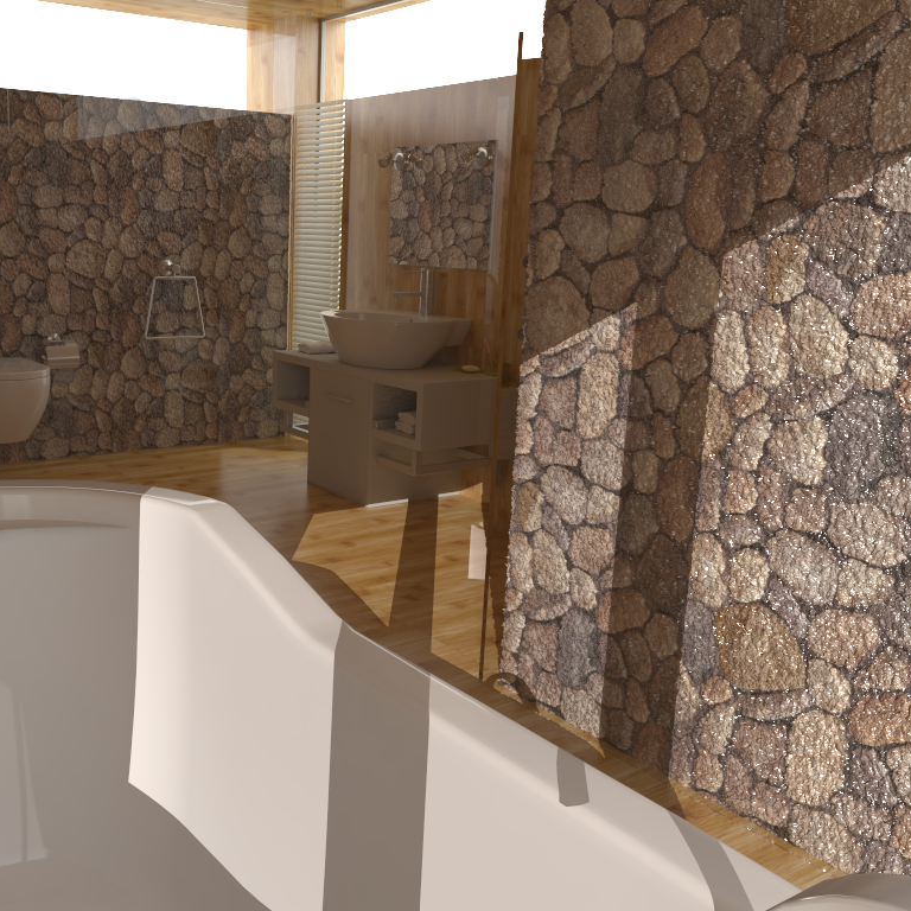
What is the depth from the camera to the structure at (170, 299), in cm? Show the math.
Opposite edges: (168, 258), (168, 340)
True size across the line of sight ≈ 40.9 cm
Size in the image = 340 - 258 = 82 px
Focal length ≈ 1050 px
Distance = focal length × true size / size in the image = 1050 × 40.9 / 82 = 523.7 cm
